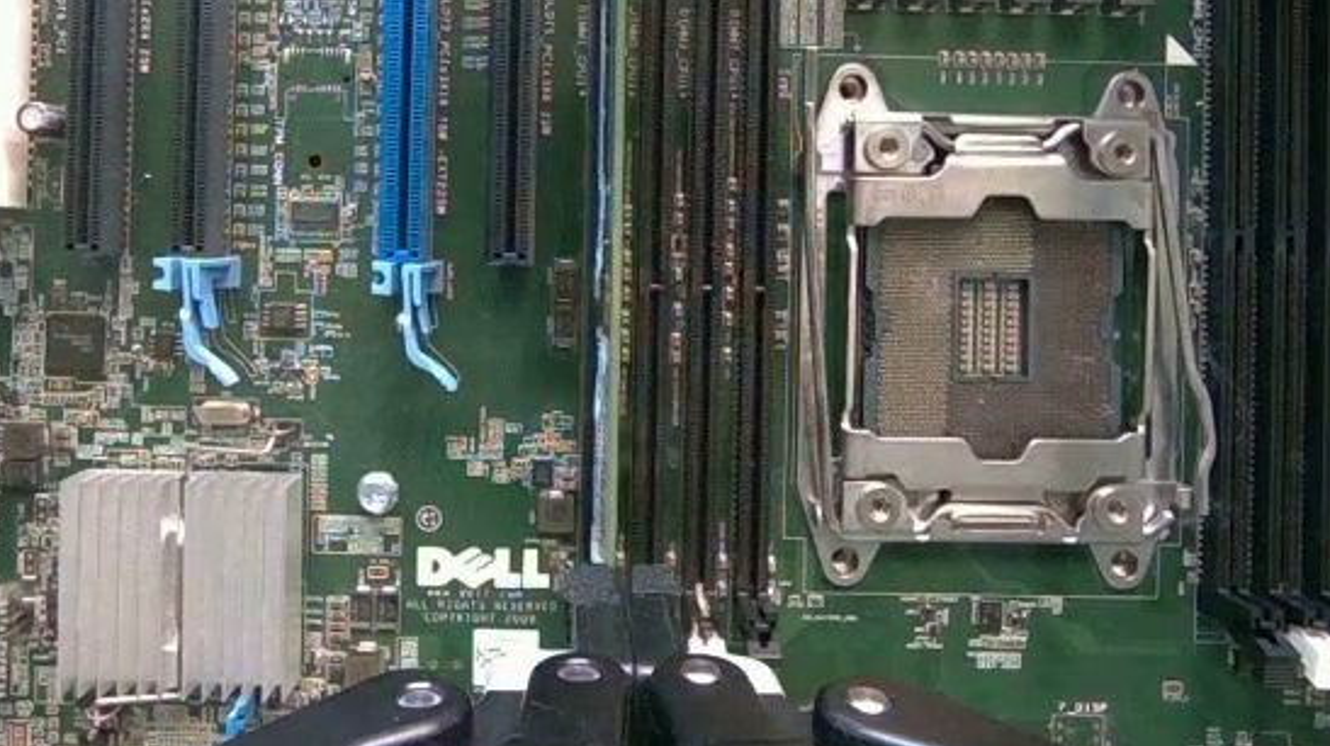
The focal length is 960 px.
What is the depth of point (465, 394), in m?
0.19
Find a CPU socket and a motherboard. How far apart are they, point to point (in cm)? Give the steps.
CPU socket: at (998, 343), depth ≈ 18.9 cm
Motherboard: at (472, 130), depth ≈ 19.2 cm
Gap in the image plane ≈ 11.3 cm
Depth gap = 19.2 − 18.9 = 0.3 cm
Straight-line distance = √(gap in the image plane² + depth gap²) = √(11.3² + 0.3²) = 11.3 cm
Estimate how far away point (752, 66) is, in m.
0.19
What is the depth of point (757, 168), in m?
0.19
